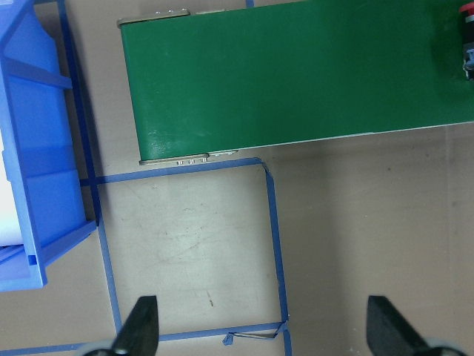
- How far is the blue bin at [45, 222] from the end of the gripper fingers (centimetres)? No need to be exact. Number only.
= 31
